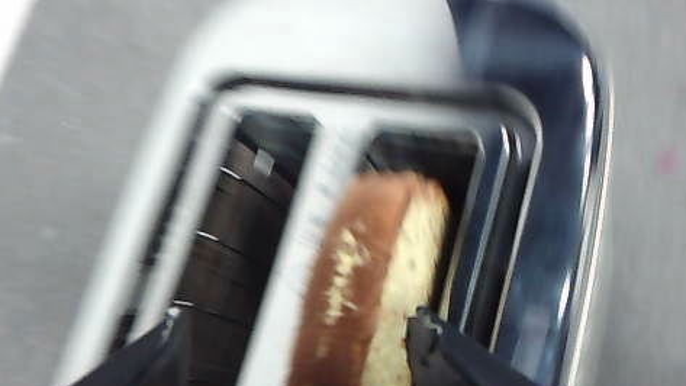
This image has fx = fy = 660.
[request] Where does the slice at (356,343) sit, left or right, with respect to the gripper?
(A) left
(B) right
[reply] B
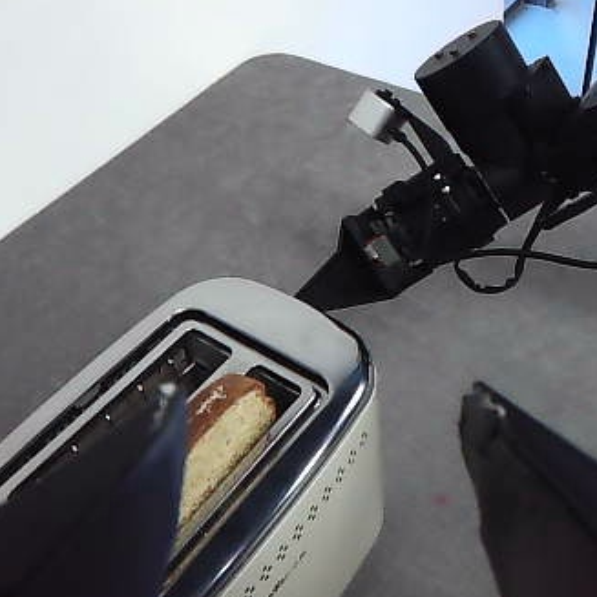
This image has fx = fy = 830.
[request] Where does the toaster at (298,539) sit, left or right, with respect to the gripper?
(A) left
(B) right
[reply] A
